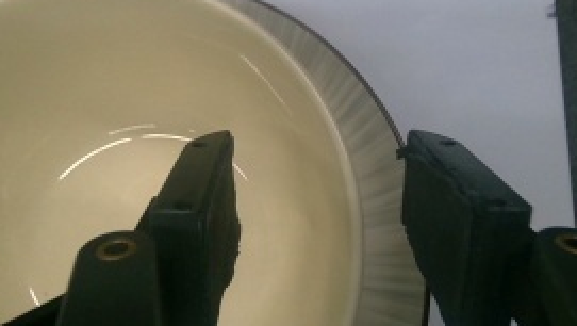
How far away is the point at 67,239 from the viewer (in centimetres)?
16.0

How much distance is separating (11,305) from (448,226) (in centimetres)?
14.6

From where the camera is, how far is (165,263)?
2.86 inches

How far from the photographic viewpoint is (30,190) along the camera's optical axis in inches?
6.17

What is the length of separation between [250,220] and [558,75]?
0.129 meters

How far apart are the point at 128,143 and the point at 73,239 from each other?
0.124 feet

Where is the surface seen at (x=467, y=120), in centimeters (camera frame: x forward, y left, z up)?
(17.4, -6.7, 1.6)

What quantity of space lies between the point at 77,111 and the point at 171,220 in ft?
0.312

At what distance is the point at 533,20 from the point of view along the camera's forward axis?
18.0cm

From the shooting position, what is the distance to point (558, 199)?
16.7cm

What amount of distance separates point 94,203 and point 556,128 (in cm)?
17.0

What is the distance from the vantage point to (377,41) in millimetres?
181

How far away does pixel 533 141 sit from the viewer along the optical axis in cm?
17.1

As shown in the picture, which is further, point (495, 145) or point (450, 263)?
point (495, 145)

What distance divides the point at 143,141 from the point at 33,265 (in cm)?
5.6

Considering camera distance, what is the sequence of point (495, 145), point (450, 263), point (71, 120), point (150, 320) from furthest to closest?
point (495, 145) → point (71, 120) → point (450, 263) → point (150, 320)

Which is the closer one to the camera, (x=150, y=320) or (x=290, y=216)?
(x=150, y=320)

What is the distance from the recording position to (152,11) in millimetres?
116

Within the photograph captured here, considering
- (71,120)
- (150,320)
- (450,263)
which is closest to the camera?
(150,320)

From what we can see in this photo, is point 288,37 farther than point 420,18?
No

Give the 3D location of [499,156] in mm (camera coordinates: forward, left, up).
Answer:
(170, -77, 3)

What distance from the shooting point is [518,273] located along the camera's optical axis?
2.80 inches

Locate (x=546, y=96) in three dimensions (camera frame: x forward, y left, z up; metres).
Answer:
(0.174, -0.097, 0.025)
